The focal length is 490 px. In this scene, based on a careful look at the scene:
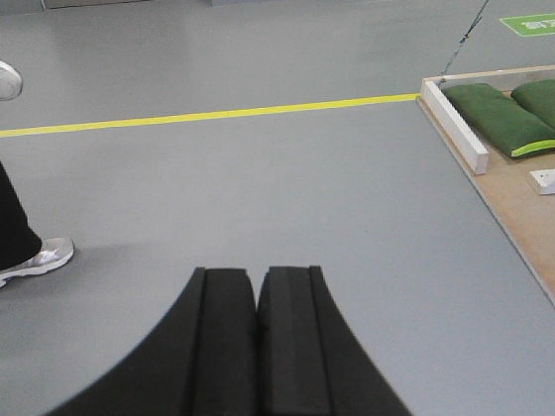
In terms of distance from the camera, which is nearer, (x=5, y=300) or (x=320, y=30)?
(x=5, y=300)

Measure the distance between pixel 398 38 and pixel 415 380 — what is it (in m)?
1.921

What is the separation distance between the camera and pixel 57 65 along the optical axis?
8.538 feet

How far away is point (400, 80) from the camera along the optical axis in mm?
2147

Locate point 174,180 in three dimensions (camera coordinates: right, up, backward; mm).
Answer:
(-358, 95, -1698)

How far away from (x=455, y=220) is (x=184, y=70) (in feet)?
5.149

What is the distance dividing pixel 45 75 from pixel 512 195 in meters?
2.267

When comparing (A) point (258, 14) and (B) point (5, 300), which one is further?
(A) point (258, 14)

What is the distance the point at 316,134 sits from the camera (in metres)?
1.857

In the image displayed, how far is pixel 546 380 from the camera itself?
3.449 feet

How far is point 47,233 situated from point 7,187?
320 millimetres

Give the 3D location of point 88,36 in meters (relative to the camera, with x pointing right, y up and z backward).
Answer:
(-1.160, 1.057, -2.939)

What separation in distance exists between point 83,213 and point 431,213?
1090mm

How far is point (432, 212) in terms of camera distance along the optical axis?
57.77 inches

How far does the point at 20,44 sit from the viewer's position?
2.925 m

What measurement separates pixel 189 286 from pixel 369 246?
1.242 meters

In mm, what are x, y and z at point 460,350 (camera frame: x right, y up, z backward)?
(397, -308, -1121)

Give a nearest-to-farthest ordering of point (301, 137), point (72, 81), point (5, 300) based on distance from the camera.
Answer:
point (5, 300), point (301, 137), point (72, 81)

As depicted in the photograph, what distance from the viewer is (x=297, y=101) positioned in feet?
6.837

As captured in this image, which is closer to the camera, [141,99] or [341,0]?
[141,99]

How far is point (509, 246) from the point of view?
1.339m

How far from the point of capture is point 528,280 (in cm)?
124.9

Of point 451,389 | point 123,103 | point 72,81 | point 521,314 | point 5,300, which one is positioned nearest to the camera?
point 451,389
